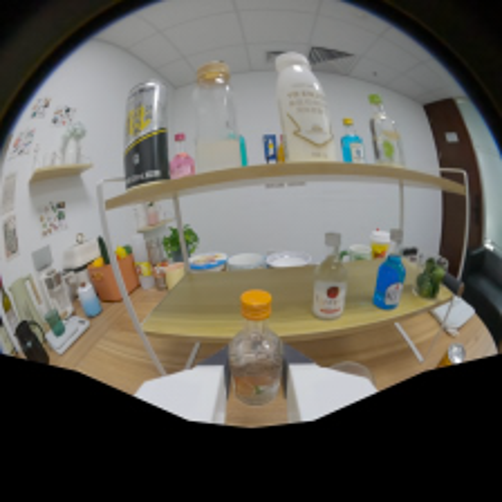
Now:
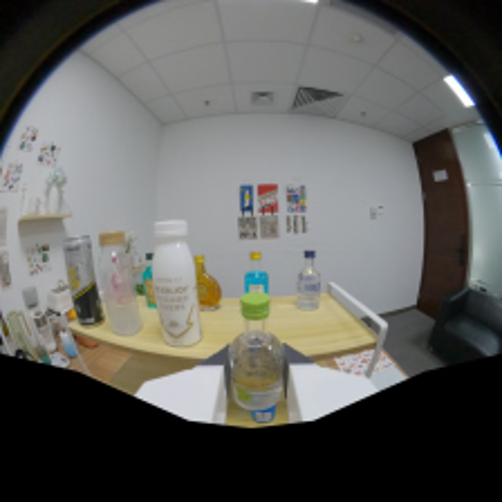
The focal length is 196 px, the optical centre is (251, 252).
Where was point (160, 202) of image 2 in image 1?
hidden
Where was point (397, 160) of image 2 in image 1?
[411, 118]
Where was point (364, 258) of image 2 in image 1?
[388, 208]
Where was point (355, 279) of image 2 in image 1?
[380, 228]
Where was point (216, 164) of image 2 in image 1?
[235, 117]
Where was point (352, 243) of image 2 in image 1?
[377, 192]
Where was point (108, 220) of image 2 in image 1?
hidden
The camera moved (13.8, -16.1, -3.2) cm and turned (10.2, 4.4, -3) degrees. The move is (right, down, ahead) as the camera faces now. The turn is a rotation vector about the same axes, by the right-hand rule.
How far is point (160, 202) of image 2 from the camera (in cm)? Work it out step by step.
In image 1: hidden, so can't triangulate
Depth by eye ≈ 197.2 cm
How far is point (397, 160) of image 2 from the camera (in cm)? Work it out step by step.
In image 1: (411, 118)
Lens distortion: too large to triangulate
Depth by eye ≈ 185.1 cm
